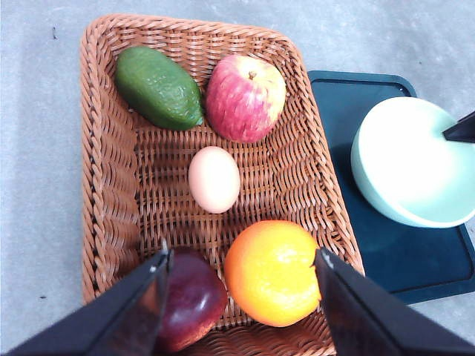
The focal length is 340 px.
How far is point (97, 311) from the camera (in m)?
0.084
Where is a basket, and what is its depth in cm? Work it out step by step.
Location: (139, 203)
Endpoints: (193, 20), (222, 276)
Size in pixels = √((222 − 193)² + (276 − 20)²) = 258 px
Physical size ≈ 23.2 cm
Depth = focal length × physical size / size in pixels = 340 × 23.2 / 258 = 30.6 cm
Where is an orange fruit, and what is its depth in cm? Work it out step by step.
Location: (269, 268)
Endpoints: (269, 220), (275, 325)
Size in pixels = √((275 − 269)² + (325 − 220)²) = 105 px
Physical size ≈ 7.5 cm
Depth = focal length × physical size / size in pixels = 340 × 7.5 / 105 = 24.3 cm
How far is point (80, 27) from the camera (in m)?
0.352
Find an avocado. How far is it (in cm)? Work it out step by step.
Location: (152, 83)
Endpoints: (119, 57), (200, 122)
Size in pixels = √((200 − 119)² + (122 − 57)²) = 104 px
Physical size ≈ 8.5 cm
Depth = focal length × physical size / size in pixels = 340 × 8.5 / 104 = 27.8 cm
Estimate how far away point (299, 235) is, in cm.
25.4
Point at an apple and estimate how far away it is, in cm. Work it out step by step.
Location: (246, 87)
Endpoints: (235, 140), (254, 58)
Size in pixels = √((254 − 235)² + (140 − 58)²) = 84 px
Physical size ≈ 7.4 cm
Depth = focal length × physical size / size in pixels = 340 × 7.4 / 84 = 30.0 cm
